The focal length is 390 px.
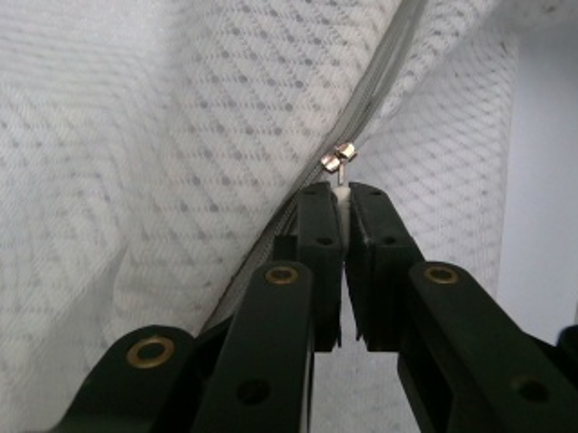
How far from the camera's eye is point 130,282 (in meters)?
0.105

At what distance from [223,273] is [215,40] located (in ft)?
0.208

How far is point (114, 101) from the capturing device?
0.135m

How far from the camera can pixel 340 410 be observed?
119mm

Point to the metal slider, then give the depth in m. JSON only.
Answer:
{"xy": [338, 159], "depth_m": 0.111}

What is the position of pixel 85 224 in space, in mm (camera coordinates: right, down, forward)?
(-60, 2, 120)

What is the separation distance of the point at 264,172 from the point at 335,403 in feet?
0.242

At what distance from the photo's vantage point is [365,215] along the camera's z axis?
0.086 meters

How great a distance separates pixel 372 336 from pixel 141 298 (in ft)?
0.204

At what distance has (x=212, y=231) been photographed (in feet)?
0.339

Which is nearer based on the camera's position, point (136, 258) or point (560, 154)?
point (136, 258)

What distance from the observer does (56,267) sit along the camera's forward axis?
4.57 inches

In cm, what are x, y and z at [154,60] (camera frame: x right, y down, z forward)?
(-4.8, -5.6, 14.3)

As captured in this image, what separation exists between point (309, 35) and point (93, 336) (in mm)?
99

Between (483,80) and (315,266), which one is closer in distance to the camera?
(315,266)

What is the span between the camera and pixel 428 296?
6.1 cm

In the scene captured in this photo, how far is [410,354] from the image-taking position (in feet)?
0.228
